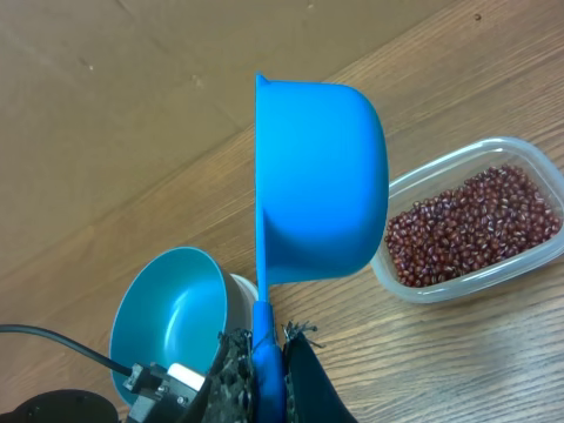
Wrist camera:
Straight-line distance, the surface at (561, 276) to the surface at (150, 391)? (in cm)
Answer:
around 34.8 cm
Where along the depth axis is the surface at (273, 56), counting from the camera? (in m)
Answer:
around 0.544 m
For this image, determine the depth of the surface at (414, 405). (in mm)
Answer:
around 336 mm
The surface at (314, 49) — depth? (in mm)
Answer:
around 546 mm
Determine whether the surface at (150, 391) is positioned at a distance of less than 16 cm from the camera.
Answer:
no
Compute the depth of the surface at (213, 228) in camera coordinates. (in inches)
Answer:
around 22.5 in
